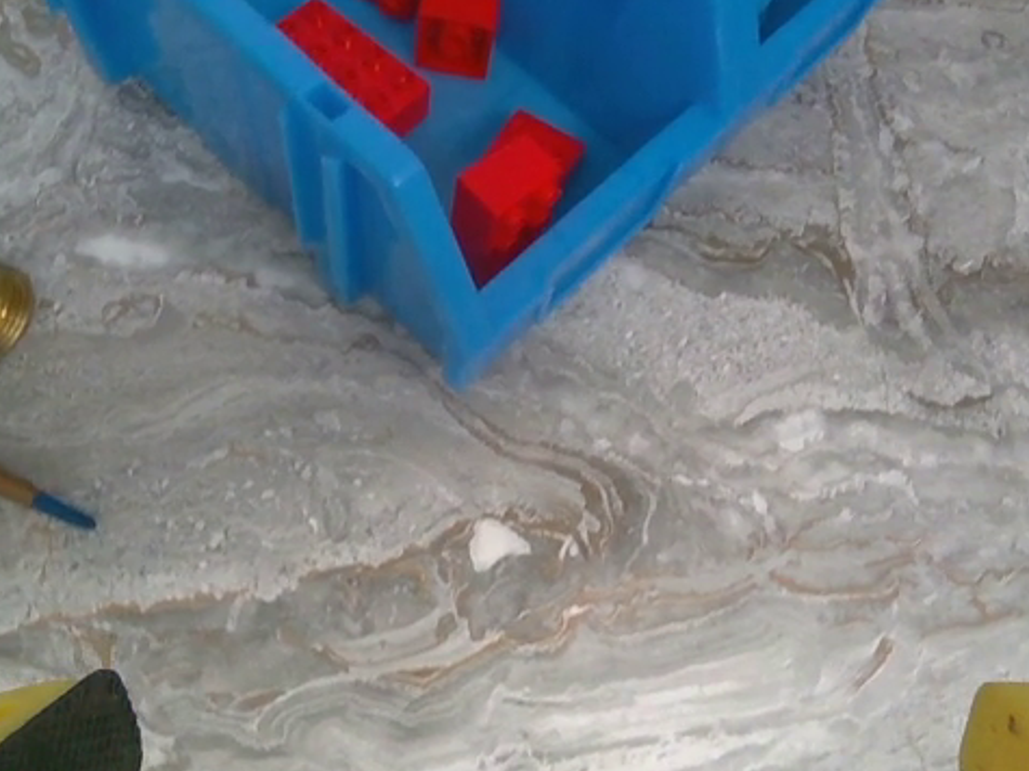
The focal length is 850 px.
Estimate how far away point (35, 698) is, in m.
0.084
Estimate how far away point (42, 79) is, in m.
0.342
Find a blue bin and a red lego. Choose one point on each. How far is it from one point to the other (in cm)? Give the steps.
Blue bin: at (659, 24), depth ≈ 30.9 cm
Red lego: at (391, 89), depth ≈ 34.0 cm
Gap across the image ≈ 10.4 cm
Depth gap = 34.0 - 30.9 = 3.1 cm
Distance = √(gap across the image² + depth gap²) = √(10.4² + 3.1²) = 10.9 cm
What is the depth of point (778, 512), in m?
0.331
